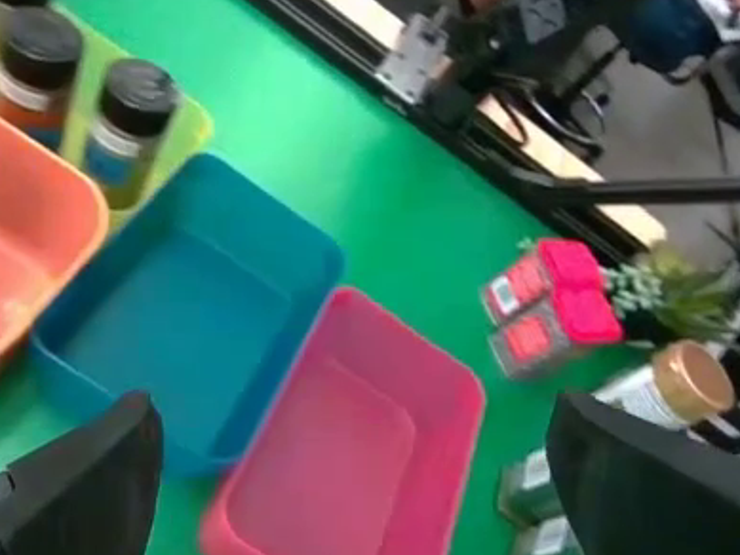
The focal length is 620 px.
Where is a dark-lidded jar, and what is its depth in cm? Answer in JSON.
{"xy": [141, 97], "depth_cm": 35.2}
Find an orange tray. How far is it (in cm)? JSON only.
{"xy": [44, 230], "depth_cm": 36.8}
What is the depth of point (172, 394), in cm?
38.5
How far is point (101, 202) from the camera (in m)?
0.332
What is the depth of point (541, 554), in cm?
40.4
